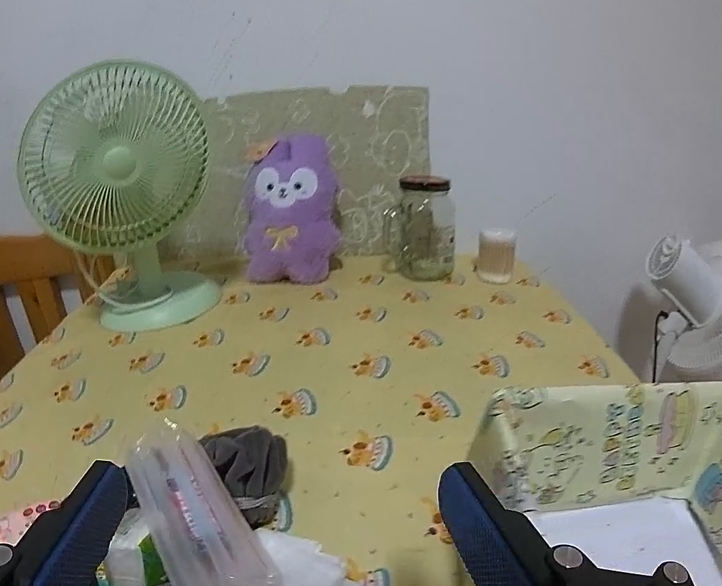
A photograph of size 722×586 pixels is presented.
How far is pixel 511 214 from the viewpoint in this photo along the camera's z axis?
0.700 m

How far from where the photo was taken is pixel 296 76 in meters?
0.601

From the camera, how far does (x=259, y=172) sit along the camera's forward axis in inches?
23.58

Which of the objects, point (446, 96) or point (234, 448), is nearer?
point (234, 448)

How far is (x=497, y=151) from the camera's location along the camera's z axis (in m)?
0.660

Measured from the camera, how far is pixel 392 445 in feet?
0.980

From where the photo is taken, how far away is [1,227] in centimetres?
62.1

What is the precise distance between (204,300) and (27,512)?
1.197 ft

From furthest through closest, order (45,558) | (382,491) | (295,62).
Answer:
(295,62)
(382,491)
(45,558)

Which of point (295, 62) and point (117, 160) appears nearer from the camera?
point (117, 160)

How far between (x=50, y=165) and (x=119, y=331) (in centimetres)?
22.9

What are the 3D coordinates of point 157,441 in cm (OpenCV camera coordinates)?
(-10.0, 7.3, 18.6)

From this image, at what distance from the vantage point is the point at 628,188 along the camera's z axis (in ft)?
2.246

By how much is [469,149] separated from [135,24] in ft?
1.900

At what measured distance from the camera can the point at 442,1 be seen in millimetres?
564

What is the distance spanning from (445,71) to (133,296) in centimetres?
57.5

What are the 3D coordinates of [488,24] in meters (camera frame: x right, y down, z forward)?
(0.226, -0.439, 0.580)

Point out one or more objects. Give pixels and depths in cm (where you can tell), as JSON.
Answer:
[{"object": "pale green fabric bin", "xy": [620, 442], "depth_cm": 19.8}, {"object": "white fan", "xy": [717, 310]}]
